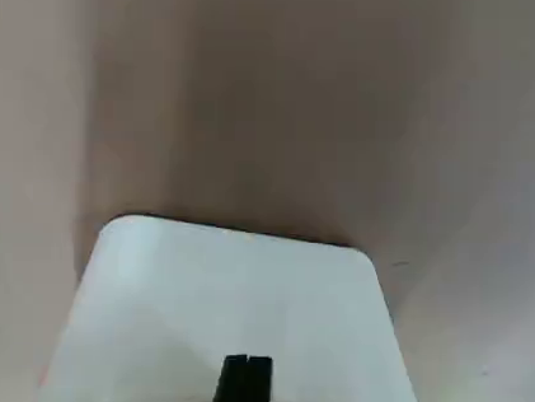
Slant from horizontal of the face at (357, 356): 84°
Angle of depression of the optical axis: 48°
